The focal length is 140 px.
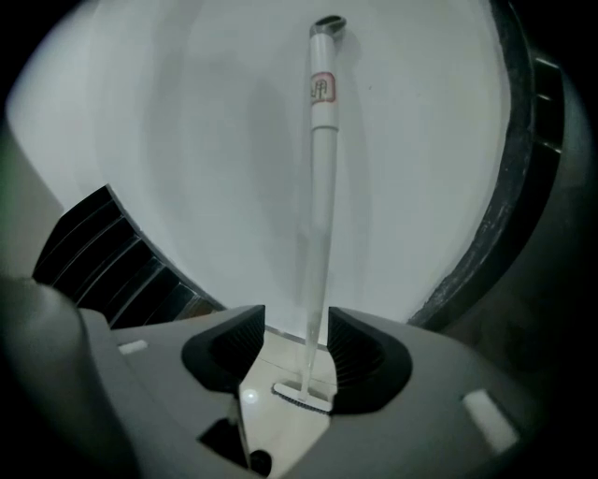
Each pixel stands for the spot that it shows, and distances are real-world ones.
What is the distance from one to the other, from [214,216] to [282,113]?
237 millimetres

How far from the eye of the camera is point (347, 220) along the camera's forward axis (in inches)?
7.39

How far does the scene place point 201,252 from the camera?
389mm

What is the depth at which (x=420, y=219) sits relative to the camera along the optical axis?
0.15m

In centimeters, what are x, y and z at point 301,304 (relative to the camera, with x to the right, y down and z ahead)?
(0.4, 17.2, 33.7)

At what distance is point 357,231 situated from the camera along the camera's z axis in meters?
0.19

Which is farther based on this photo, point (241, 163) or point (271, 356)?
point (271, 356)

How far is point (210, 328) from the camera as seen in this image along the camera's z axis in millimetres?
61

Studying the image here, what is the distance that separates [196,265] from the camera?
46.3 cm

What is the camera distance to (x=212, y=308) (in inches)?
25.87

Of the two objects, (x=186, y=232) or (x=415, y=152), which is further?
(x=186, y=232)

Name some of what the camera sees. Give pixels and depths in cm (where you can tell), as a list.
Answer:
- broom (319, 168)
- wall (187, 139): 19.1 cm

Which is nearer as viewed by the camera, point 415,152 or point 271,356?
point 415,152

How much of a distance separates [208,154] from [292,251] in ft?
0.74

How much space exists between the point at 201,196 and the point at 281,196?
0.628 ft

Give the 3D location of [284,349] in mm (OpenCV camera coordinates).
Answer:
(-63, 464, 490)

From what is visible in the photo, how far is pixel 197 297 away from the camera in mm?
635

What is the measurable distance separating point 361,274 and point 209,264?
0.44 meters
